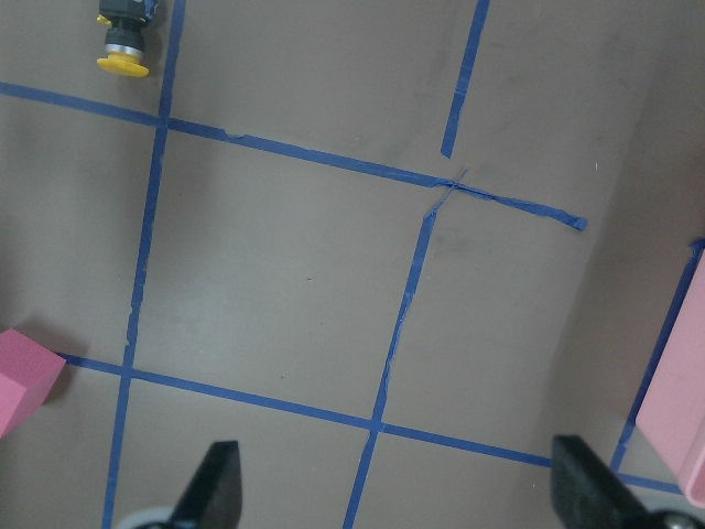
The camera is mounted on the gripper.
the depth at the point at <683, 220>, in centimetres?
44.2 cm.
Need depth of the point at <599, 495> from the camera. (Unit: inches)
4.6 in.
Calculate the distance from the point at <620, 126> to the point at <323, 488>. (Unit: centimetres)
43.0 cm.
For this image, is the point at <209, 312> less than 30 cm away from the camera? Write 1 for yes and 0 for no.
0
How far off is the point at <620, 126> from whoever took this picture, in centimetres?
42.7 cm.
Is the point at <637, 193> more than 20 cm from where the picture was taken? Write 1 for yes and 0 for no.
1
